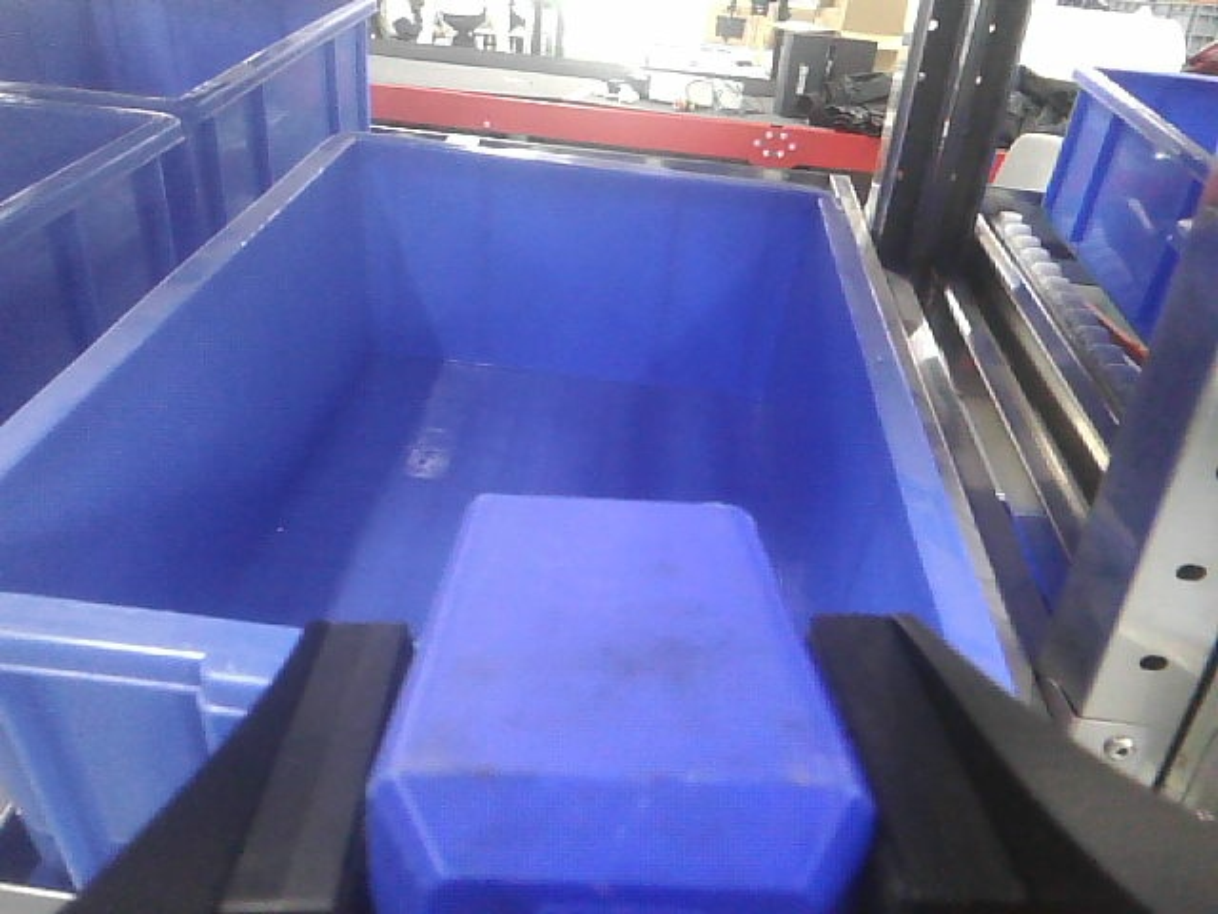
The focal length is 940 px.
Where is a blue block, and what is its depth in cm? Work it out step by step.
Pixel: (615, 737)
Opposite edges: (398, 704), (828, 704)
Size in the image = 828 - 398 = 430 px
True size ≈ 3.8 cm
Distance from the camera = focal length * true size / size in the image = 940 * 3.8 / 430 = 8.3 cm
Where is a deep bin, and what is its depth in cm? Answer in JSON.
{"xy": [432, 324], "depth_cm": 72.5}
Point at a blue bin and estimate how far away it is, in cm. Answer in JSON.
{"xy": [1135, 162], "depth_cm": 89.2}
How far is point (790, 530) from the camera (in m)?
0.57
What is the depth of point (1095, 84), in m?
0.96
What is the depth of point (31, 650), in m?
0.28
